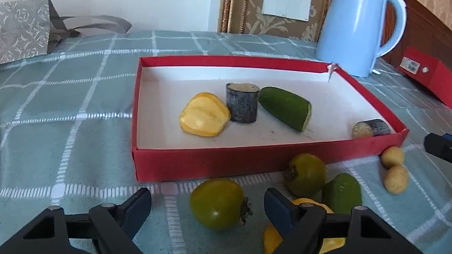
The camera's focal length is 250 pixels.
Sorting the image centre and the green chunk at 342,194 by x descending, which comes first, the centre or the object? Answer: The object
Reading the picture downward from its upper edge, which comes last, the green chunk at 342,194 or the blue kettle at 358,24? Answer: The green chunk
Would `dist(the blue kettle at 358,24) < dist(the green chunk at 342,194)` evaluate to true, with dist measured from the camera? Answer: No
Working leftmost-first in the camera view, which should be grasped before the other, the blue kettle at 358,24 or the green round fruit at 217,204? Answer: The green round fruit
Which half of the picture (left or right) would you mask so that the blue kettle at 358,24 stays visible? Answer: Left
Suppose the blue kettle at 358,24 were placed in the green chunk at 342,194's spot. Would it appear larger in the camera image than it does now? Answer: Yes
